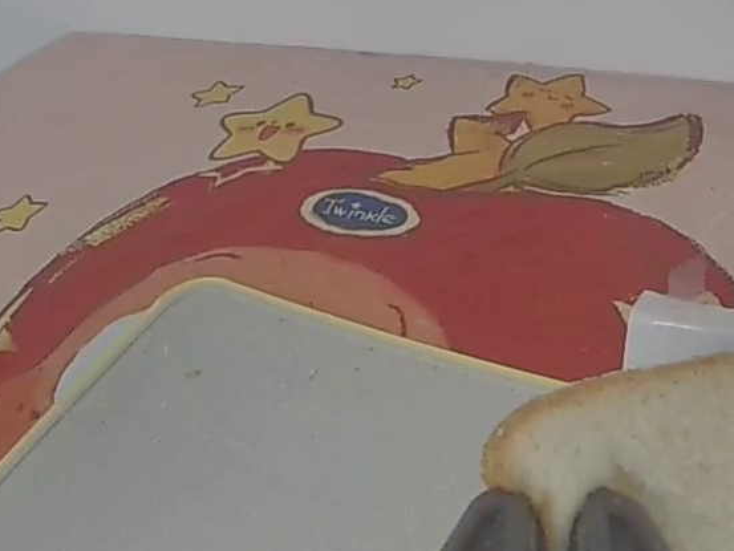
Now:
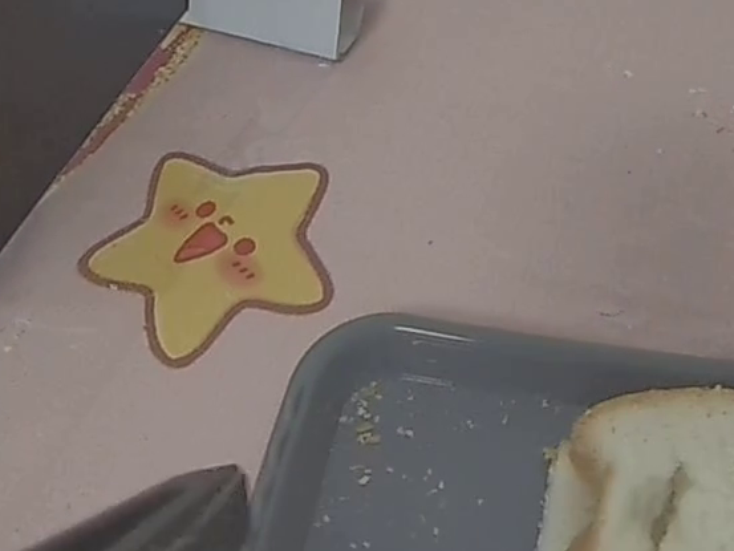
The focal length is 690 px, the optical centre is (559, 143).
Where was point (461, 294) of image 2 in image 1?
out of view
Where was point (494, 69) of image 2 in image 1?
out of view
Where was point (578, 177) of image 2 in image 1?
out of view
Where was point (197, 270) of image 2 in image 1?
out of view
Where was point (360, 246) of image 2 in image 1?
out of view
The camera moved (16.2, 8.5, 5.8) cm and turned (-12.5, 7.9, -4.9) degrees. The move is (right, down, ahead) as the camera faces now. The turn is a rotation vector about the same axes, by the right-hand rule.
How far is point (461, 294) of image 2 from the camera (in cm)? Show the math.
Same point in image 1: out of view, so can't triangulate
Depth by eye: about 15.6 cm
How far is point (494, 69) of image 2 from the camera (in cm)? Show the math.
Same point in image 1: out of view, so can't triangulate
Depth by eye: about 21.5 cm
